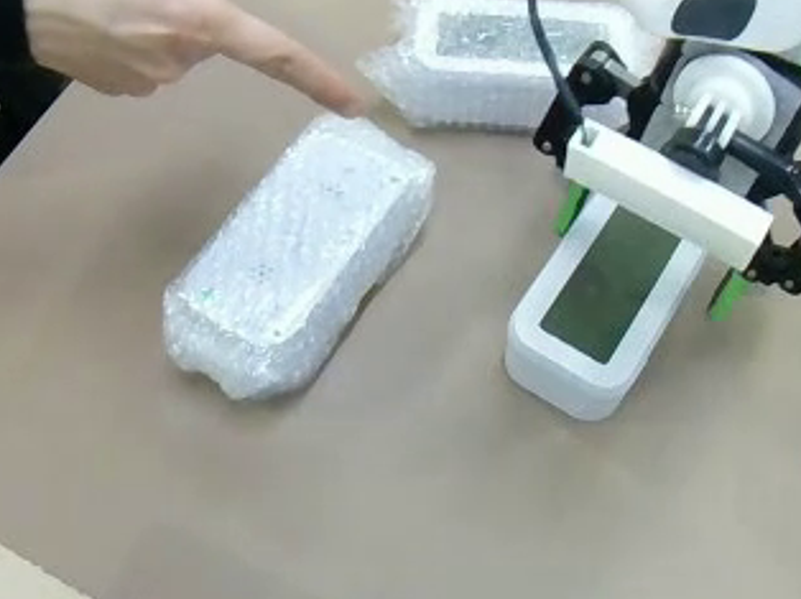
Measured across, the whitish bubble-wrapped block at (258, 312) comes to 8.5 cm.
